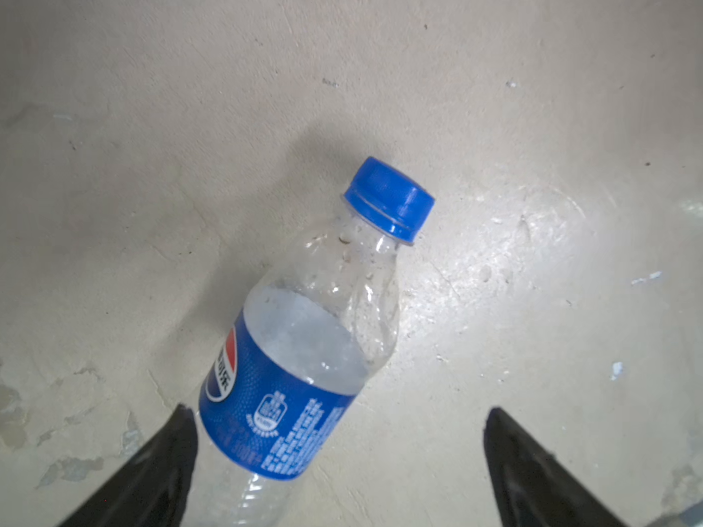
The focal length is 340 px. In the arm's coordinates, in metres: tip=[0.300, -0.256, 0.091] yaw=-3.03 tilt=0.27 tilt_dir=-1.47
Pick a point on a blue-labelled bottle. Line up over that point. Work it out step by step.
Blue-labelled bottle: pixel (313, 336)
Where the gripper would land: (336, 379)
Offset right in the image ~ -0.008 m
Offset up in the image ~ 0.015 m
Image right, in the arm's axes = (cos(yaw), sin(yaw)) = (cos(-3.03), sin(-3.03)) = (-0.994, -0.111)
Image up, in the arm's axes = (-sin(yaw), cos(yaw)) = (0.111, -0.994)
Move = offset right * image right + offset up * image up = -0.008 * (-0.994, -0.111) + 0.015 * (0.111, -0.994) = (0.010, -0.014) m
Target = tip + move = (0.300, -0.256) + (0.010, -0.014) = (0.310, -0.270) m
Distance to move = sqrt(0.010**2 + (-0.014)**2) = 0.017 m
Already lined up (within 0.02 m)? 0.017 < 0.02, so yes
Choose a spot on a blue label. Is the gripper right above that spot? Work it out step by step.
Blue label: pixel (270, 417)
Where the gripper would land: (336, 379)
Offset right in the image ~ -0.024 m
Offset up in the image ~ -0.013 m
Image right, in the arm's axes = (cos(yaw), sin(yaw)) = (cos(-3.03), sin(-3.03)) = (-0.994, -0.111)
Image up, in the arm's axes = (-sin(yaw), cos(yaw)) = (0.111, -0.994)
Move = offset right * image right + offset up * image up = -0.024 * (-0.994, -0.111) + (-0.013) * (0.111, -0.994) = (0.022, 0.016) m
Target = tip + move = (0.300, -0.256) + (0.022, 0.016) = (0.322, -0.240) m
Distance to move = sqrt(0.022**2 + 0.016**2) = 0.027 m
Lined up (within 0.02 m)? 0.027 >= 0.02, so no
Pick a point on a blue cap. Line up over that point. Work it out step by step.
Blue cap: pixel (383, 195)
Where the gripper would land: (336, 379)
Offset right in the image ~ 0.016 m
Offset up in the image ~ 0.058 m
Image right, in the arm's axes = (cos(yaw), sin(yaw)) = (cos(-3.03), sin(-3.03)) = (-0.994, -0.111)
Image up, in the arm's axes = (-sin(yaw), cos(yaw)) = (0.111, -0.994)
Move = offset right * image right + offset up * image up = 0.016 * (-0.994, -0.111) + 0.058 * (0.111, -0.994) = (-0.009, -0.059) m
Target = tip + move = (0.300, -0.256) + (-0.009, -0.059) = (0.291, -0.315) m
Distance to move = sqrt((-0.009)**2 + (-0.059)**2) = 0.060 m
Already lined up (within 0.02 m)? 0.060 >= 0.02, so no
